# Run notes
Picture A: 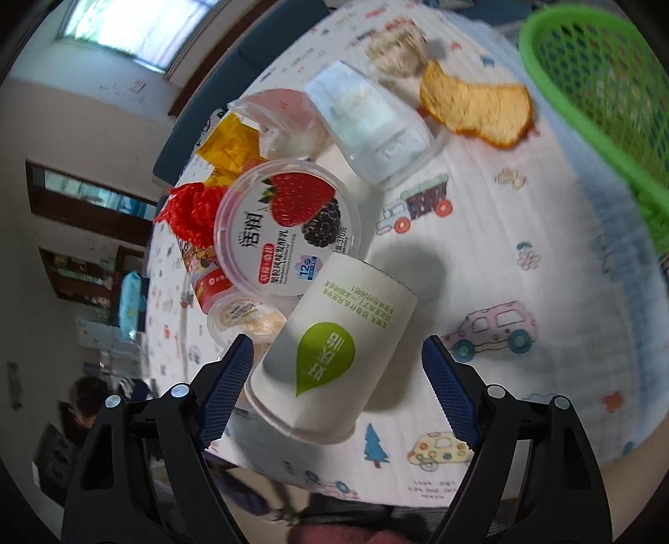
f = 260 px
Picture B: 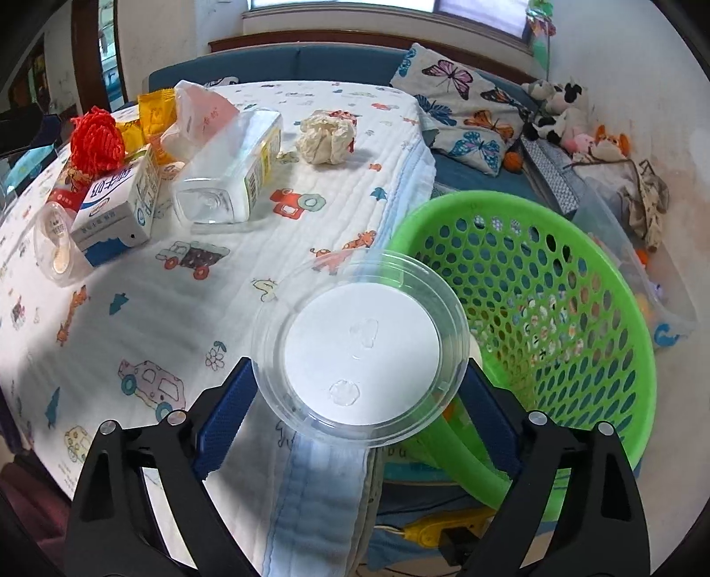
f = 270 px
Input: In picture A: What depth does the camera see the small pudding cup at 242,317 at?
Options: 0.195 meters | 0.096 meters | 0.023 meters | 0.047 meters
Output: 0.195 meters
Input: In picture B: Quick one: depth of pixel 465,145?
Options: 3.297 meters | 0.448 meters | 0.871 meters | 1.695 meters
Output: 0.871 meters
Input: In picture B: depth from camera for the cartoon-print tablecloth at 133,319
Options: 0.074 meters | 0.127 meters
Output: 0.127 meters
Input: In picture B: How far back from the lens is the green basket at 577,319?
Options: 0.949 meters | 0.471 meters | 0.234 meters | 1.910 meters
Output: 0.234 meters
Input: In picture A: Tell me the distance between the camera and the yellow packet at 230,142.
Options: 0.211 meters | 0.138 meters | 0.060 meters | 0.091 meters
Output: 0.211 meters
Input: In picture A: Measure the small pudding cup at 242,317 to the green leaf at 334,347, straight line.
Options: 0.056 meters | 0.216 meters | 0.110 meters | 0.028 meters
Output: 0.110 meters
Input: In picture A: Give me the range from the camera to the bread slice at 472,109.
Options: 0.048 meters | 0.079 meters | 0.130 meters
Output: 0.130 meters
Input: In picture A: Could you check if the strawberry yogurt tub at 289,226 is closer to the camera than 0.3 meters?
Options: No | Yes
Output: Yes
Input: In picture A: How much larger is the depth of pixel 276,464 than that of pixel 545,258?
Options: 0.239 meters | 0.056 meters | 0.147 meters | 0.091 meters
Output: 0.091 meters
